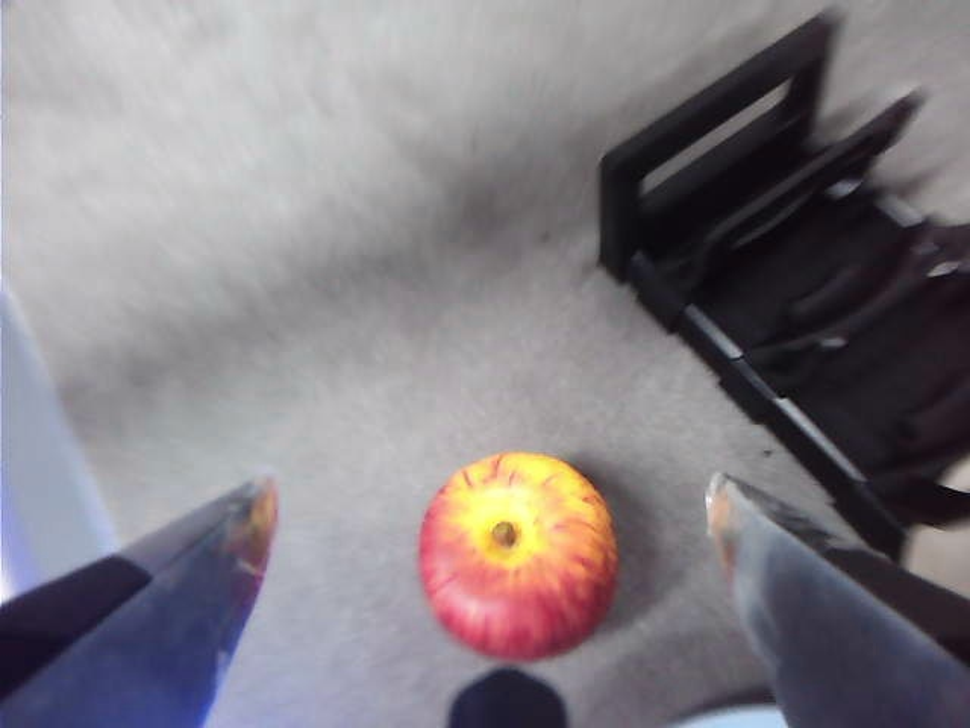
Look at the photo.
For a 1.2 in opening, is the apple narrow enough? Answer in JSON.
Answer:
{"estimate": false}
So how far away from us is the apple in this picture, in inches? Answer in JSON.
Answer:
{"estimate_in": 9}
